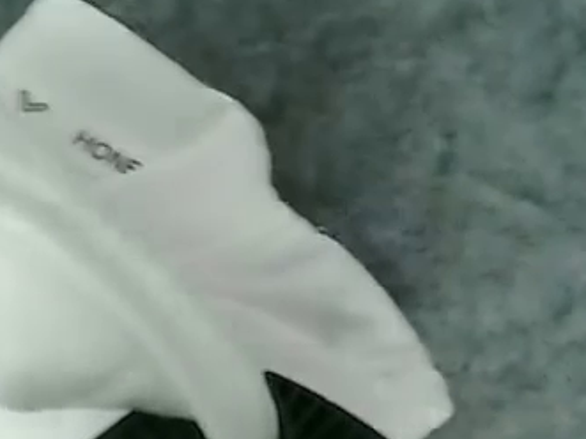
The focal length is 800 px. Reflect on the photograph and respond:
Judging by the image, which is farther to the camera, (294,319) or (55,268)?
(294,319)

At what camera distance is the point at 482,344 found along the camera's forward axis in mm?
171

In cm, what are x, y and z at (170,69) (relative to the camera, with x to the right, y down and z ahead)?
(-2.4, -2.9, 15.6)

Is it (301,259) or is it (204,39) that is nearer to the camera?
(301,259)

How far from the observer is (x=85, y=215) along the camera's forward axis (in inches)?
4.48

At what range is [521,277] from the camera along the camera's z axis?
0.171 m

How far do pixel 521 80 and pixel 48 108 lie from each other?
0.098 metres

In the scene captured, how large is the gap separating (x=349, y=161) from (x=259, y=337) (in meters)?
0.049

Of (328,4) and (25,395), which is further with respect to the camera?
(328,4)

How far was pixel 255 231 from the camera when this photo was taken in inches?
5.72

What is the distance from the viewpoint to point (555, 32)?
0.174m

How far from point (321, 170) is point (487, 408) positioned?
0.204 ft

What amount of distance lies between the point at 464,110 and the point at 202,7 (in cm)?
6.1

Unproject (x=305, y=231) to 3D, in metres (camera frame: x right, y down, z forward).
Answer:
(0.002, 0.002, 0.146)

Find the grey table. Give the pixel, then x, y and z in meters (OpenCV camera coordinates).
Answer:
[519, 188], at (0.049, -0.007, 0.172)

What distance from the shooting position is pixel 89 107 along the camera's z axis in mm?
151

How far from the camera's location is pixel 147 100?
154 mm

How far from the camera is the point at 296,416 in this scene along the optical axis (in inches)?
4.49
